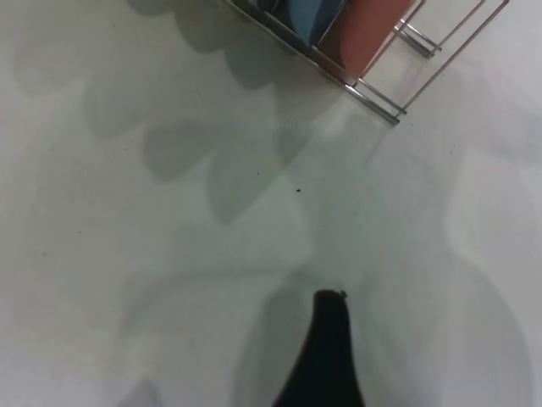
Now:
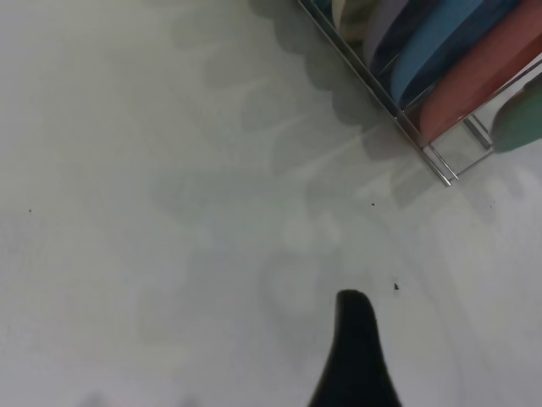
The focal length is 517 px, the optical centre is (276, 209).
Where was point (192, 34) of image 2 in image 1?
[1, 13]
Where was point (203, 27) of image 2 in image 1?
out of view
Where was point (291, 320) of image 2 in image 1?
[205, 387]
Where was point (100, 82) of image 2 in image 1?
out of view
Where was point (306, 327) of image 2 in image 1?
[228, 389]
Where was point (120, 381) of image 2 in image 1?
out of view
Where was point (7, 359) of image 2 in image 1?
out of view
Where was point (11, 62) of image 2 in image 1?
out of view
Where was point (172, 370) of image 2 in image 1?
out of view
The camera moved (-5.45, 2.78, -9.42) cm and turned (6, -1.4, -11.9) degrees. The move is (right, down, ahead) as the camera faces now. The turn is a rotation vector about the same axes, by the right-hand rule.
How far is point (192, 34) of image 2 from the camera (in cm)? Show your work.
In image 1: (1, 13)
Lens distortion: small
With the camera's turn undone = (1, 13) rotated by (-6, 1.4, 11.9) degrees = (65, 26)
Parallax in x = 65 - 192 = -127 px
Pixels from centre = 65 - 276 = -211 px
Depth = (focal length * move right - pixels from centre * move ahead) / parallax = (517 * (-5.45) - (-211) * (-9.42)) / (-127) = (-2817.65 - 1987.62) / (-127) = -4805.27 / (-127) = 37.8 cm
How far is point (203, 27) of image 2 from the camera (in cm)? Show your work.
In image 1: out of view, so can't triangulate
Depth by eye ≈ 39.1 cm
